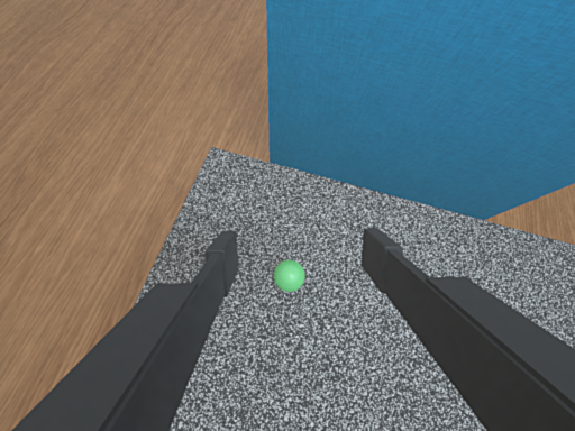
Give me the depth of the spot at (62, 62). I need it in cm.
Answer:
134.8 cm
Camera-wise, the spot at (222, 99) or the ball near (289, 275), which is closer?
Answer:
the ball near (289, 275)
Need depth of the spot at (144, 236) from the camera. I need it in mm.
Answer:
1013 mm
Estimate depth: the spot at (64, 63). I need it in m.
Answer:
1.346 m
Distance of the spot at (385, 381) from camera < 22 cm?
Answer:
no
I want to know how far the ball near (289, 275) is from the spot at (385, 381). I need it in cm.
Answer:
17.2 cm
